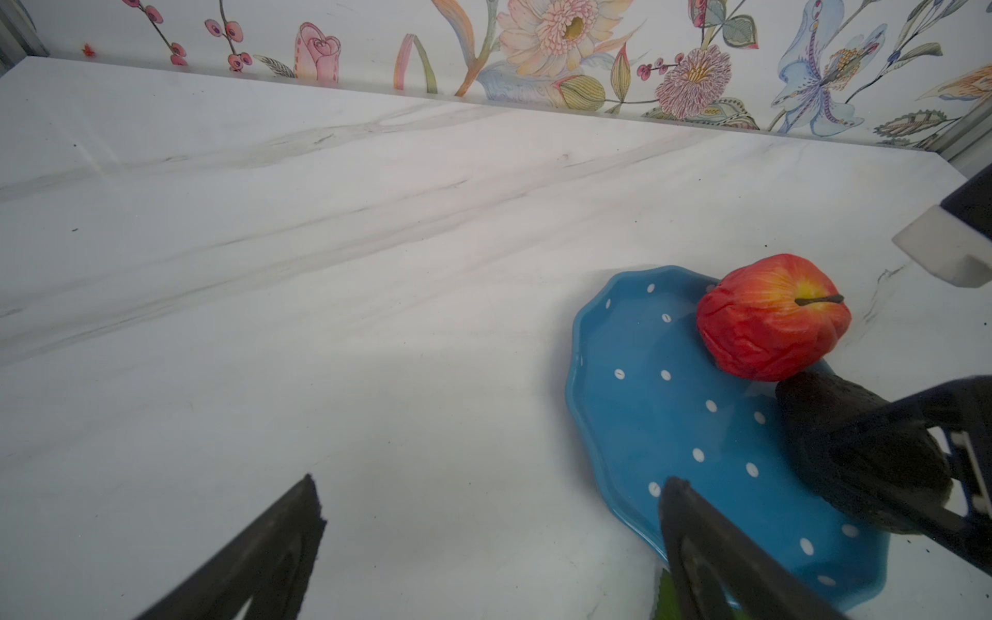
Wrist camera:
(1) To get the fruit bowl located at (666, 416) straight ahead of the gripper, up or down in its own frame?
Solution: Down.
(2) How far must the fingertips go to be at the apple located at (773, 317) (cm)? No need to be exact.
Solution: 19 centimetres.
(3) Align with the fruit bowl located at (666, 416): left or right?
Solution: Right.
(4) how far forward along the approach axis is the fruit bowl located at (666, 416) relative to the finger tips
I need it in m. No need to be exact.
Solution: 0.10 metres.
